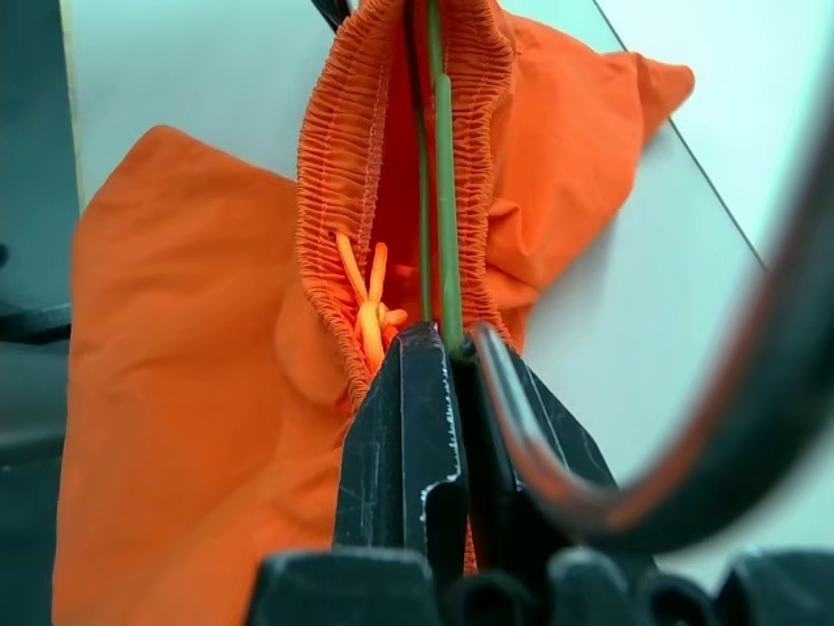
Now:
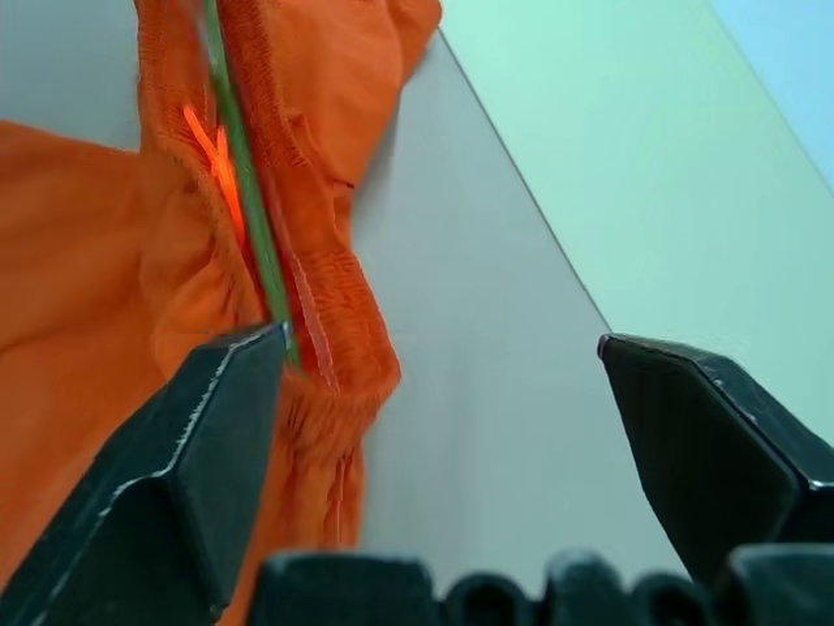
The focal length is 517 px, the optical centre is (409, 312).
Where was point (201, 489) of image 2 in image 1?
on the gripper
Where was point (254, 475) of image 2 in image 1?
on the gripper
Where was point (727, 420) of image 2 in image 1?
on the gripper
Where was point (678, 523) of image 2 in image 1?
on the gripper
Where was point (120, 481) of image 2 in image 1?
on the gripper
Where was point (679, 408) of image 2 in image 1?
on the gripper
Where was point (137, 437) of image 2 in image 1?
on the gripper
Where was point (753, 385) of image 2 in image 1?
on the gripper
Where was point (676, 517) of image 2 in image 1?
on the gripper
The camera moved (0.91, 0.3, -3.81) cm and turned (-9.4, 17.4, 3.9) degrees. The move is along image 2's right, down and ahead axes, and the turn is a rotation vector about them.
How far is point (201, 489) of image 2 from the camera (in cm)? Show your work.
In image 1: it moves with the camera, so can't triangulate
Depth by eye ≈ 6.2 cm
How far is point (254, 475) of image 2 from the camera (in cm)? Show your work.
In image 1: it moves with the camera, so can't triangulate
Depth by eye ≈ 8.1 cm
